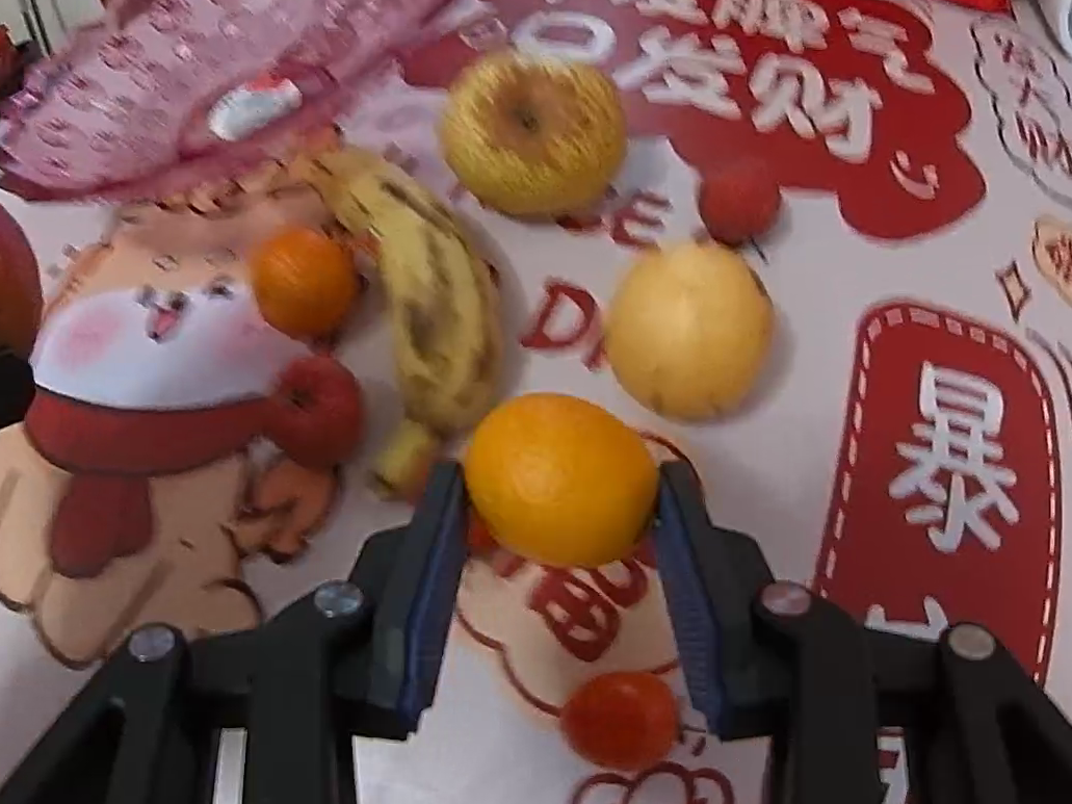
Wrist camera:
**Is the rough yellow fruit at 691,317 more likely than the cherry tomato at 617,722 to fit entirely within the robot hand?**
no

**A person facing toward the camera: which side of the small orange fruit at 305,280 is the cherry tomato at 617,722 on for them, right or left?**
left

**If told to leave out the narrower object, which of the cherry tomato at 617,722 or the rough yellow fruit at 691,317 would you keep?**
the rough yellow fruit

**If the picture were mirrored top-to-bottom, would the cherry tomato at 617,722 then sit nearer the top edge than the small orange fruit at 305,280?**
yes

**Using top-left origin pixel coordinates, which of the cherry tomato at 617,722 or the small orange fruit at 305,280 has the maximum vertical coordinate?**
the cherry tomato

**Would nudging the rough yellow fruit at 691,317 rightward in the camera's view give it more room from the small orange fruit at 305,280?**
yes

